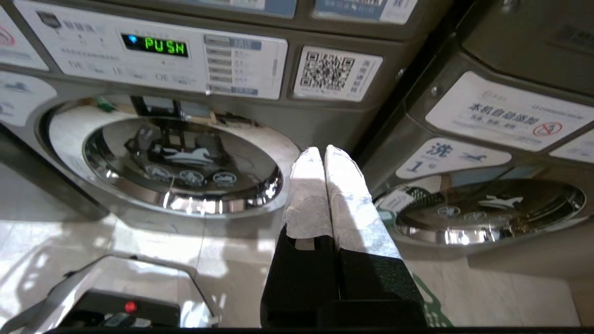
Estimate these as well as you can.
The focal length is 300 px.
### how far away is the horse logo at (189, 156) from the camera in this shot
Round it.
Approx. 62cm.

### Checking: how far is the red light at (131, 306) from my camera right now? Round it.
Approx. 82cm.

### Of the surface at (233, 30) and the surface at (249, 206), which is a longer way from the camera?
The surface at (249, 206).

### Which is more close to camera, the surface at (244, 256) or the surface at (538, 176)?
The surface at (538, 176).

### The surface at (548, 244) and the surface at (542, 321): which of them is farther from the lens?
The surface at (542, 321).

